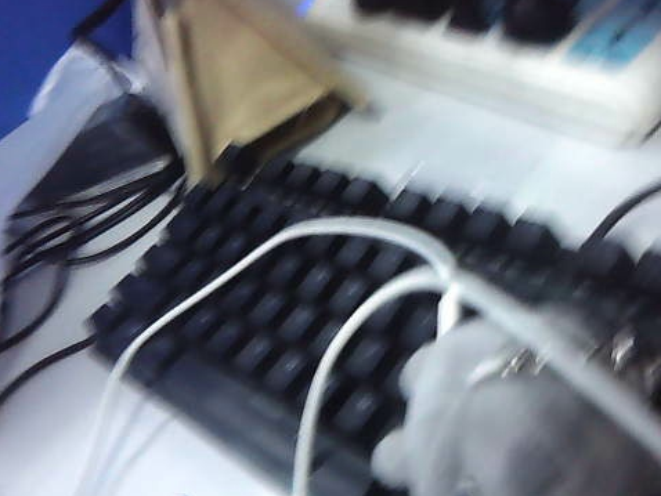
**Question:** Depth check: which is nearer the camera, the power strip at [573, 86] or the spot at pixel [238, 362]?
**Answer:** the spot at pixel [238, 362]

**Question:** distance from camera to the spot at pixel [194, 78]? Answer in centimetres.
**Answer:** 34.4 cm

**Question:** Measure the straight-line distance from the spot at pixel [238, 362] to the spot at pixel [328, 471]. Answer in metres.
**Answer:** 0.065 m

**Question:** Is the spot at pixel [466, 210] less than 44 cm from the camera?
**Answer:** yes

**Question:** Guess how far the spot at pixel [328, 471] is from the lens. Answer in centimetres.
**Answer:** 21.2 cm

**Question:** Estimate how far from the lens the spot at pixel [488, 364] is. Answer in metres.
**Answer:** 0.144 m

